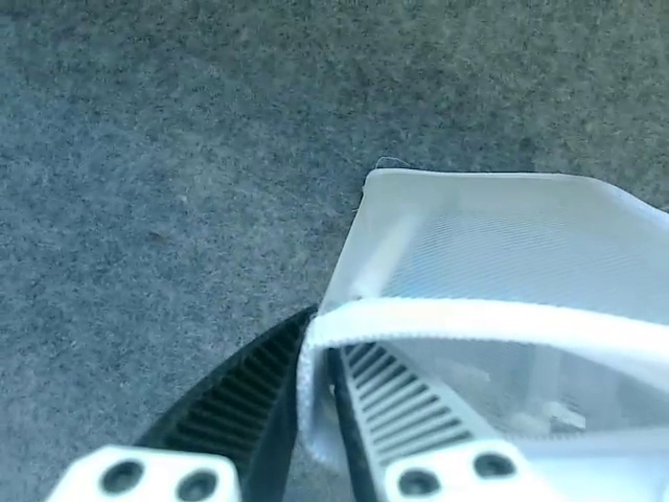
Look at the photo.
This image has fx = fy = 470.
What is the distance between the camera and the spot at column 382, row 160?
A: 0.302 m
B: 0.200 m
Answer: A: 0.302 m
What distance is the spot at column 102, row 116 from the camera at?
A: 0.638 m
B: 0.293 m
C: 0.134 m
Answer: B: 0.293 m
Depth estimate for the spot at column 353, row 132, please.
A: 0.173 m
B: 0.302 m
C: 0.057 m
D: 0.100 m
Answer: B: 0.302 m
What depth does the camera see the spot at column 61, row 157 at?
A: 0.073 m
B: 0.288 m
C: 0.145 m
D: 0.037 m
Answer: B: 0.288 m
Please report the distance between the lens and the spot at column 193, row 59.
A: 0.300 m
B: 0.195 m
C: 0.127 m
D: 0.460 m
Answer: A: 0.300 m
